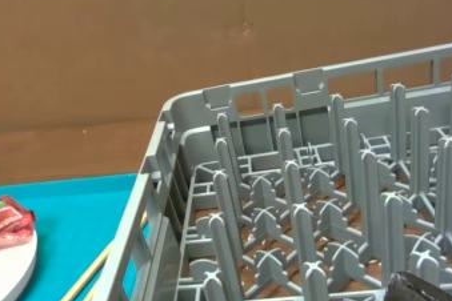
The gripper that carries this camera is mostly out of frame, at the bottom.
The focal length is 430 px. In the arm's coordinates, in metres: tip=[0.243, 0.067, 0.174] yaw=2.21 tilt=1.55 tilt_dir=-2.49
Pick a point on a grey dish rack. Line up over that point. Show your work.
Grey dish rack: pixel (370, 157)
Going straight down, the gripper lands: below the image
Gap right in the image ≈ 0.112 m
Gap up in the image ≈ 0.193 m
Image right, in the arm's axes = (cos(yaw), sin(yaw)) = (cos(2.21), sin(2.21)) = (-0.597, 0.803)
Image up, in the arm's axes = (-sin(yaw), cos(yaw)) = (-0.803, -0.597)
Move = gap right × image right + gap up × image up = 0.112 × (-0.597, 0.803) + 0.193 × (-0.803, -0.597) = (-0.222, -0.025) m
New position = tip + move = (0.243, 0.067) + (-0.222, -0.025) = (0.021, 0.042) m
Length of the move = √((-0.222)² + (-0.025)²) = 0.223 m
Lined up to begin with (within 0.02 m)? 0.223 ≥ 0.02, so no
